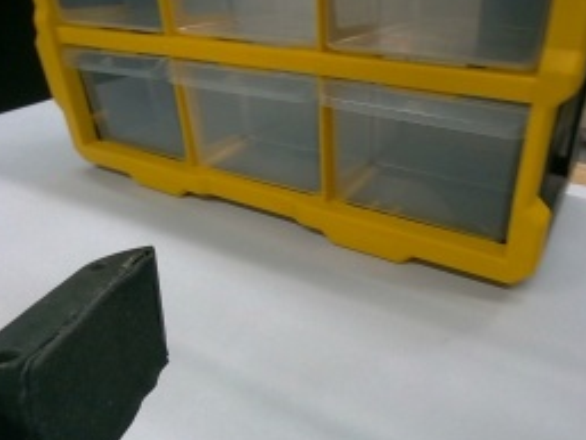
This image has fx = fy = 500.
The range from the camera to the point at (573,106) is 252 millimeters.
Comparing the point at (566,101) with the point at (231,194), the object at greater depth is the point at (231,194).
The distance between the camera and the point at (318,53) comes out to 275 millimeters.
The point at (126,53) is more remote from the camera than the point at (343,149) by 66 millimeters.
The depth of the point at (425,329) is 250 millimeters.
